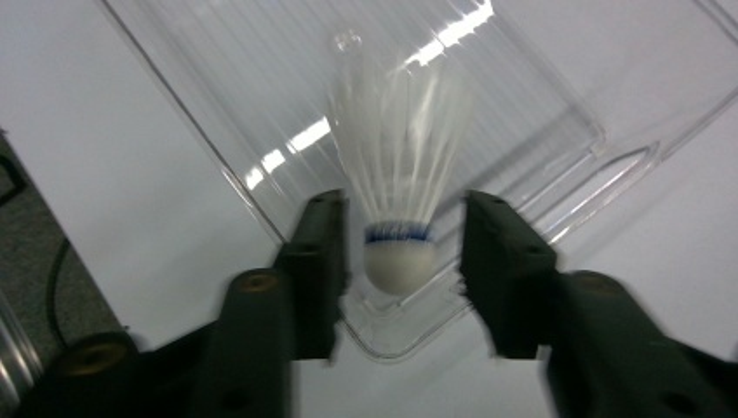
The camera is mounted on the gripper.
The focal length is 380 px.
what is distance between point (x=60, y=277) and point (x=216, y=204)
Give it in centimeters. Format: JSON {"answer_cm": 76.7}
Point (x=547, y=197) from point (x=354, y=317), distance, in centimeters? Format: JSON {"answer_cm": 11.3}
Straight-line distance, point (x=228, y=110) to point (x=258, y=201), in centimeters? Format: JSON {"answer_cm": 5.1}
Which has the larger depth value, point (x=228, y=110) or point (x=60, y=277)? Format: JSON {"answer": "point (x=60, y=277)"}
